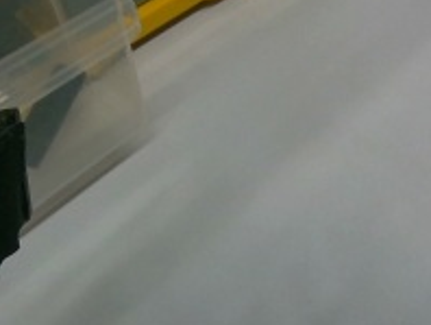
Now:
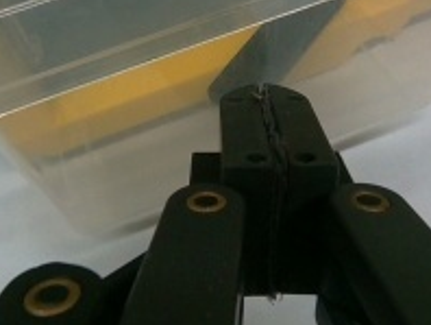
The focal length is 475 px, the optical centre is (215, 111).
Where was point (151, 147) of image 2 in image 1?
out of view
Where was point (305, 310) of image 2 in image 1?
[67, 239]
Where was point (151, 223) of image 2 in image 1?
out of view
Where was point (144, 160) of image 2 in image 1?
out of view
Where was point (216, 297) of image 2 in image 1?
on the gripper
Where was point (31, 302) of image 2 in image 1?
on the gripper
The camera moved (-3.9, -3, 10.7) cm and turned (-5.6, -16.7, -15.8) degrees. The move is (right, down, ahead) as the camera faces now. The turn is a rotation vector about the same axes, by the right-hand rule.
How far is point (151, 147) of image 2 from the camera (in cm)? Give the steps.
Same point in image 1: out of view, so can't triangulate
Estimated depth ≈ 11.5 cm
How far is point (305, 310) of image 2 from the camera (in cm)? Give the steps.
Same point in image 1: (67, 239)
Lens distortion: small
Corrected for the turn = (67, 239) rotated by (5.6, 16.7, 15.8) degrees = (189, 162)
Disparity in y = 162 − 310 = -148 px
Pixels from centre = 162 − 111 = 51 px
Depth = (focal length × move down − pixels from centre × move ahead) ÷ disparity = (475 × (-3) − 51 × 10.7) ÷ (-148) = (-1425 − 545.7) ÷ (-148) = -1970.7 ÷ (-148) = 13.3 cm
